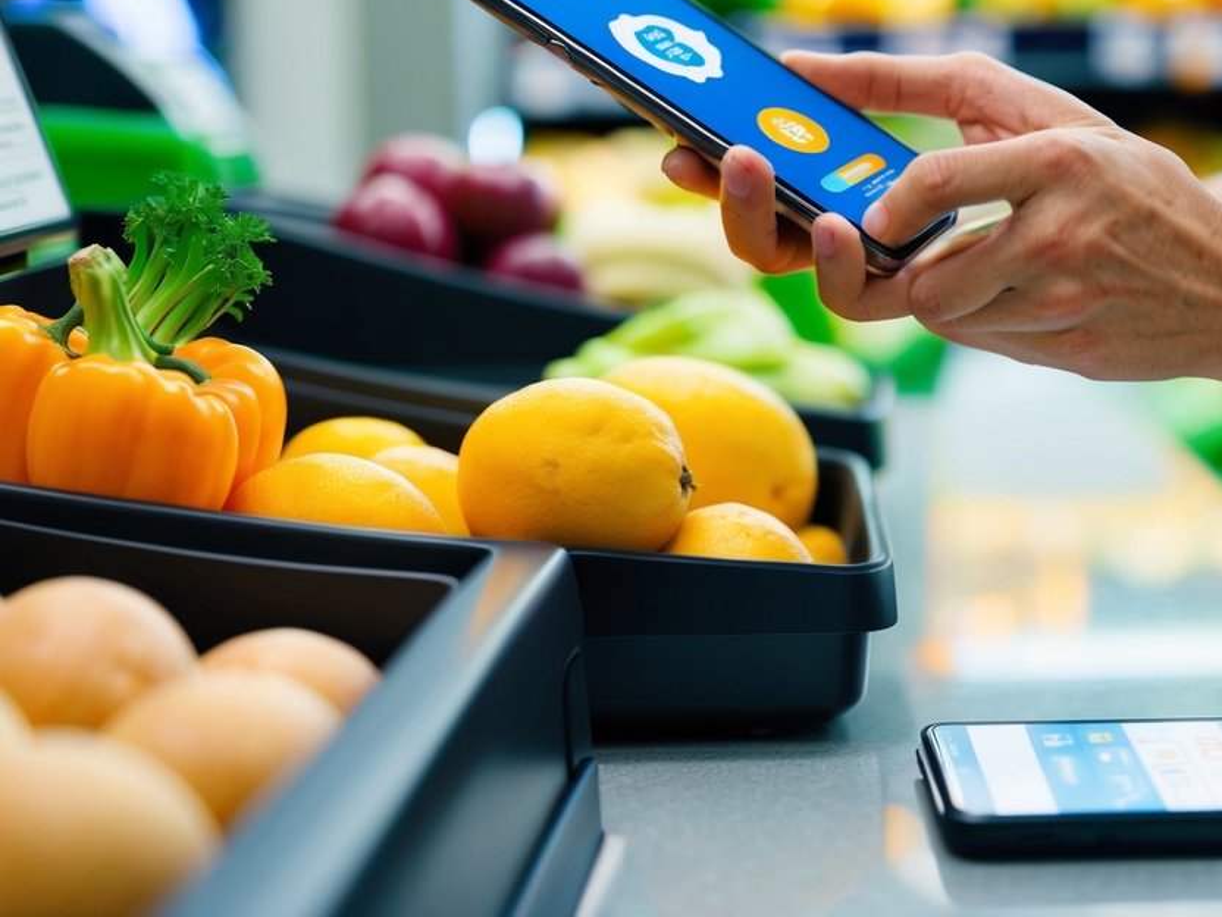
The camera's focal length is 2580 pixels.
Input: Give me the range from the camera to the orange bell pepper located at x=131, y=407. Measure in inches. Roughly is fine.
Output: It's roughly 33 inches from the lens.
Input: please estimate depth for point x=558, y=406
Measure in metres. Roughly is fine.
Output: Point x=558, y=406 sits about 0.88 metres away.
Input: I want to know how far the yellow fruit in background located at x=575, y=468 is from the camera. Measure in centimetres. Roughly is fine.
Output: Roughly 87 centimetres from the viewpoint.
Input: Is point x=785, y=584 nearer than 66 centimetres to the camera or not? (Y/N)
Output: N.
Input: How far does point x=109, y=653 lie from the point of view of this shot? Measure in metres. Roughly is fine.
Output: Approximately 0.72 metres.
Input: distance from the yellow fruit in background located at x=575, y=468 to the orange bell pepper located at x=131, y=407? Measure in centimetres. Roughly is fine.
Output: My estimate is 15 centimetres.
